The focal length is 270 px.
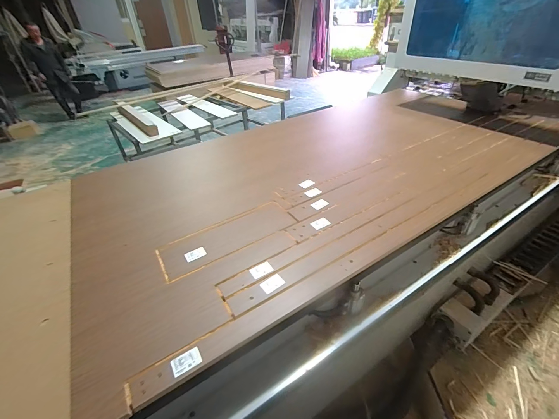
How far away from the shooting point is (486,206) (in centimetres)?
124.3

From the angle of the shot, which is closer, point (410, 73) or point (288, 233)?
point (288, 233)

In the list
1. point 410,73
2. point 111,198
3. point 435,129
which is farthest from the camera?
point 410,73

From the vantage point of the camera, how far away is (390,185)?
1122 mm

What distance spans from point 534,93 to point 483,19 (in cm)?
82.2

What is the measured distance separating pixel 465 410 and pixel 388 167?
4.026ft

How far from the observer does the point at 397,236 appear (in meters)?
0.884

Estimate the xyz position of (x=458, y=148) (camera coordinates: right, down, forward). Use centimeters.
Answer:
(89.5, -30.3, 135.5)

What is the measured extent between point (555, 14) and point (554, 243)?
4.094 ft

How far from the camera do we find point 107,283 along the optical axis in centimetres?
80.9

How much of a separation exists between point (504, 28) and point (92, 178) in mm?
2093

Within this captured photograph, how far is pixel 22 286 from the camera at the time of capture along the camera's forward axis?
93.1 centimetres

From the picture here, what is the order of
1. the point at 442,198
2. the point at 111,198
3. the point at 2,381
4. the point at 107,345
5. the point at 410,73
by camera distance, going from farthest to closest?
the point at 410,73 → the point at 111,198 → the point at 442,198 → the point at 2,381 → the point at 107,345

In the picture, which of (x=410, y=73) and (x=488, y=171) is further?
(x=410, y=73)

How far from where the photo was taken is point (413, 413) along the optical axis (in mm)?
1268

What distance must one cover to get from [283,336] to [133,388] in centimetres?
40.2

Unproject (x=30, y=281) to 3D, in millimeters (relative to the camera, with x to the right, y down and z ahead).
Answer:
(-860, 248, 935)

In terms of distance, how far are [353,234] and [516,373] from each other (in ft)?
4.400

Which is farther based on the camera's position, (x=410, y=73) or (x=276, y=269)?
(x=410, y=73)

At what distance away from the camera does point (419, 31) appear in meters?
1.595

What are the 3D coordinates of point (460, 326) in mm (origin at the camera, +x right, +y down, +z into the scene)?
(826, 534, 1239)

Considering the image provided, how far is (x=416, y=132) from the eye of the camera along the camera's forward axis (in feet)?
5.126

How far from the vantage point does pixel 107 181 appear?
1239 mm
